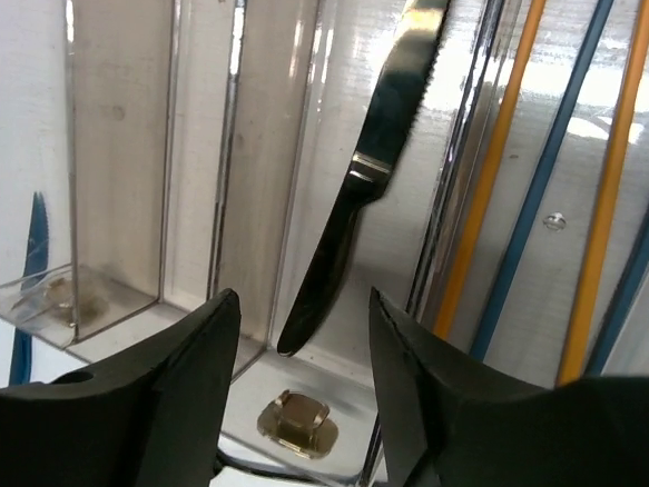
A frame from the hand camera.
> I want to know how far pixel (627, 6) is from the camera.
About 15.2 centimeters.
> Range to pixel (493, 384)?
About 7.1 centimeters.
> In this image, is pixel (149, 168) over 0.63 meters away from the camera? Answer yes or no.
No.
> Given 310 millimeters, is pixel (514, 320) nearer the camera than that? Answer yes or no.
Yes.
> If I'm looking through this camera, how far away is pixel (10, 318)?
About 23.5 centimeters.
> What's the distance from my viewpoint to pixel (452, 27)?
About 17.5 centimeters.
